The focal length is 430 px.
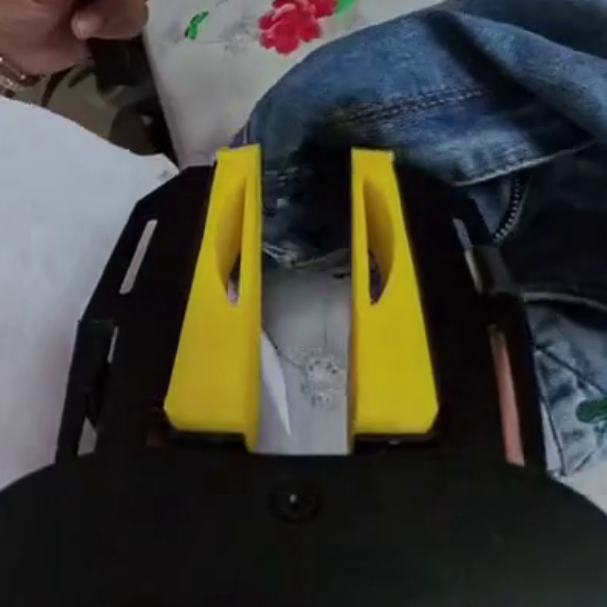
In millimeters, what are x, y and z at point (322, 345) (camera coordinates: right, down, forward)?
(11, 25, 261)

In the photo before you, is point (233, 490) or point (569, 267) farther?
point (569, 267)

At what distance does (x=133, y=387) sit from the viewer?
0.07 metres

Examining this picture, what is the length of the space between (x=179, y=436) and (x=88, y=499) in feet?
0.06

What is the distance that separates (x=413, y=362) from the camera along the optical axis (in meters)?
0.07

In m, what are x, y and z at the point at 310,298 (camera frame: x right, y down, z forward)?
(0.004, -0.003, 0.271)

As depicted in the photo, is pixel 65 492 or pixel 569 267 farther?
pixel 569 267

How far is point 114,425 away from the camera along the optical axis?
0.07 metres

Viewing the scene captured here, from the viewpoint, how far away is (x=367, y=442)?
0.07 m

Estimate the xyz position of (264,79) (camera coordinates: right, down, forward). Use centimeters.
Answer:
(-3.2, -18.1, 31.9)

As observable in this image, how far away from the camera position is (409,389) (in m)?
0.07

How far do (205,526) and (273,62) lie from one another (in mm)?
347

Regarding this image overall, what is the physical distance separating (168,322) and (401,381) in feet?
0.14

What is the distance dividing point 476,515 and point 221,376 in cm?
4.4

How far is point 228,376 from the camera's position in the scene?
0.07 meters

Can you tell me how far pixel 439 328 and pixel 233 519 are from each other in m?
0.05

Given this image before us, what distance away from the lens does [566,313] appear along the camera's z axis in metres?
0.19

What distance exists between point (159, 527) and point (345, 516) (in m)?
0.02

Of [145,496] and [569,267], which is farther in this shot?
[569,267]

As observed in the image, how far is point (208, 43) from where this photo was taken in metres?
0.37

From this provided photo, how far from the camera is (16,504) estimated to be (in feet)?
0.17
